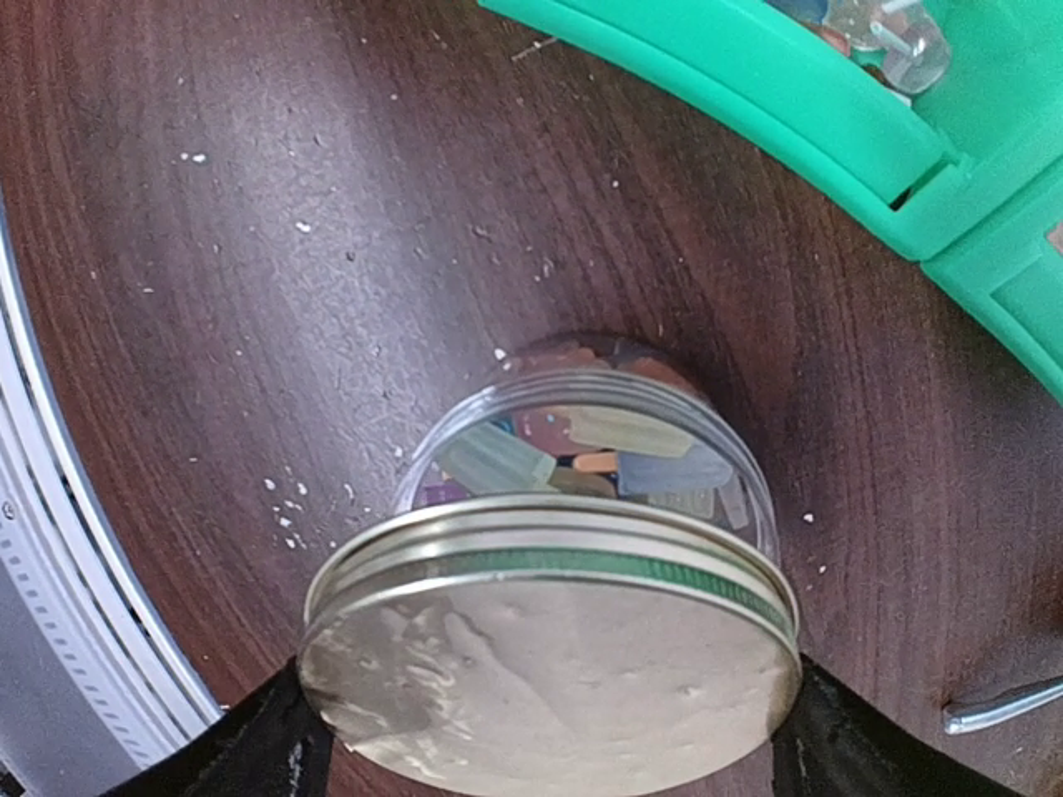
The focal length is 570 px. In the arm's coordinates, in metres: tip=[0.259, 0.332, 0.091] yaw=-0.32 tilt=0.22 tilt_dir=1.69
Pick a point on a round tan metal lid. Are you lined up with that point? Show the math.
Round tan metal lid: pixel (548, 656)
Spot straight below the gripper: (549, 696)
Error right in the picture ≈ 0.002 m
Error up in the picture ≈ 0.025 m
Picture right, in the arm's axes = (cos(yaw), sin(yaw)) = (cos(-0.32), sin(-0.32)) = (0.949, -0.315)
Picture up, in the arm's axes = (-sin(yaw), cos(yaw)) = (0.315, 0.949)
Move = error right × picture right + error up × picture up = 0.002 × (0.949, -0.315) + 0.025 × (0.315, 0.949) = (0.010, 0.023) m
Goal = tip + move = (0.259, 0.332) + (0.010, 0.023) = (0.269, 0.355) m
Length of the move = √(0.010² + 0.023²) = 0.025 m
Lined up (within 0.02 m)? 0.025 ≥ 0.02, so no
